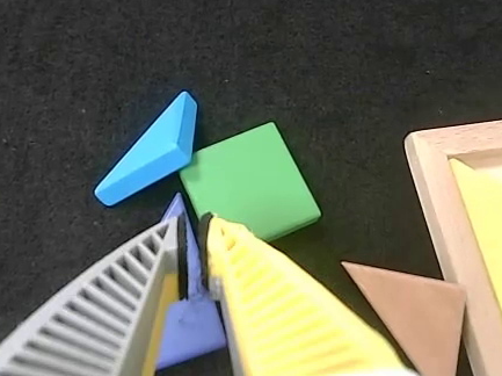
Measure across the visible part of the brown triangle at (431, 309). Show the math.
Physical size ≈ 2.5 cm
Endpoints: (393, 336), (461, 288)
Size in pixels = √((461 - 393)² + (336 - 288)²) = 83 px
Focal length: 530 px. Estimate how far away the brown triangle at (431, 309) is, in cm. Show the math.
Depth = focal length × physical size / size in pixels = 530 × 2.5 / 83 = 16.0 cm
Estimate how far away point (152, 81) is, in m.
0.19
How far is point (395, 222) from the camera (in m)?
0.17
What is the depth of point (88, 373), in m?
0.08
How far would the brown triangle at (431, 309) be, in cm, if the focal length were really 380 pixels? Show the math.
Depth = focal length × physical size / size in pixels = 380 × 2.5 / 83 = 11.4 cm
